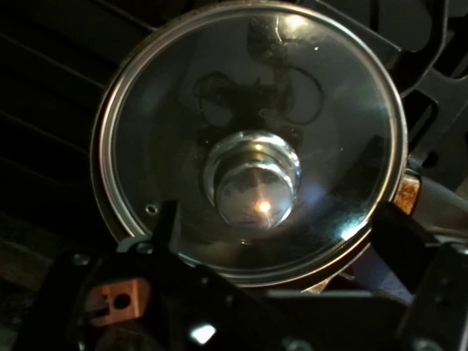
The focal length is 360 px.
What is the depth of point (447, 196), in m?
0.23
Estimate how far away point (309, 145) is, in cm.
21.8
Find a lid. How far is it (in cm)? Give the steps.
Location: (253, 129)
Opposite edges: (117, 75), (388, 199)
Apparent size = √((388 − 117)² + (199 − 75)²) = 298 px
True size ≈ 17.5 cm
Distance from the camera = focal length × true size ÷ apparent size = 360 × 17.5 ÷ 298 = 21.1 cm
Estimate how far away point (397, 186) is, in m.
0.21
